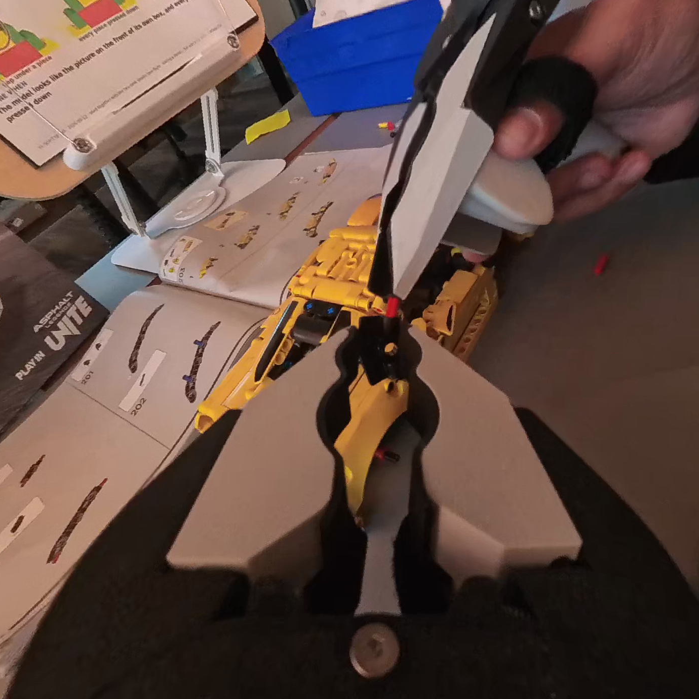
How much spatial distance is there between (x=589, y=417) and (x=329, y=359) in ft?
0.492

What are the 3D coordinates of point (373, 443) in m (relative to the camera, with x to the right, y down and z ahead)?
(0.012, 0.044, 0.184)

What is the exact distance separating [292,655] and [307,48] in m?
0.654

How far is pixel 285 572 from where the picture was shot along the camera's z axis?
2.58 inches

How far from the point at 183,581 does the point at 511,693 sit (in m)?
0.047

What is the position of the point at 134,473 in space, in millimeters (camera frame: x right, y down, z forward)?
(-143, 86, 286)

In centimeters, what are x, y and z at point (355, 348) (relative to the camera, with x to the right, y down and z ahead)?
(0.3, 0.0, 12.4)

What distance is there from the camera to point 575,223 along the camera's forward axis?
279 mm

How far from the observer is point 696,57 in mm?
159

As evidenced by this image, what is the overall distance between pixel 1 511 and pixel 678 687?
403mm

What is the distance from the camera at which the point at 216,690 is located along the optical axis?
0.046 metres

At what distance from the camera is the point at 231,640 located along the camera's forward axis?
0.050 metres

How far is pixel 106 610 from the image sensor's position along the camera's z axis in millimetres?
59

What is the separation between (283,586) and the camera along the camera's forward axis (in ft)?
0.193

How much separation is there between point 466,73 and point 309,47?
0.504m

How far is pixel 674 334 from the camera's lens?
20.0 cm

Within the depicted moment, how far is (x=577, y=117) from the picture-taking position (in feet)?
0.470
